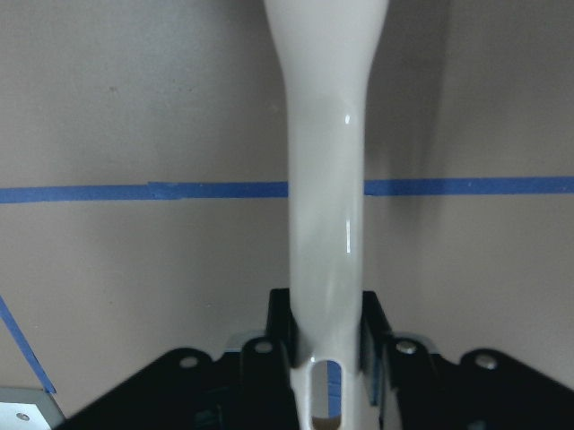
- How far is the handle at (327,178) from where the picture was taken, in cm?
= 12.8
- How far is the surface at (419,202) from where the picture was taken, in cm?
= 22.9
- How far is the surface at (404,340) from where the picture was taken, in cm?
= 11.5
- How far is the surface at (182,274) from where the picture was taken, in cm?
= 27.2
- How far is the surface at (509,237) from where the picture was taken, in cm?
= 23.7
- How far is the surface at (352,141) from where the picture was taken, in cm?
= 12.8
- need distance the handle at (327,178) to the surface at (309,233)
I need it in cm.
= 1.8
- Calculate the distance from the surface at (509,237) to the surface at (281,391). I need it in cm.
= 19.7
